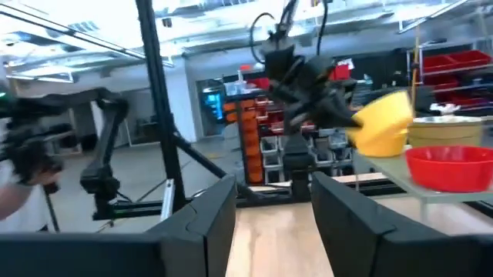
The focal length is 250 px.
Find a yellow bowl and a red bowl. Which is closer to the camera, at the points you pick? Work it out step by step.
Yellow bowl: pixel (384, 116), depth ≈ 52.0 cm
Red bowl: pixel (449, 168), depth ≈ 34.1 cm
Comparison: 34.1 < 52.0
Closer to the camera: red bowl
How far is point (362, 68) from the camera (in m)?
4.359
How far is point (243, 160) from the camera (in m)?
2.812
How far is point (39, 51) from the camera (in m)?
4.355
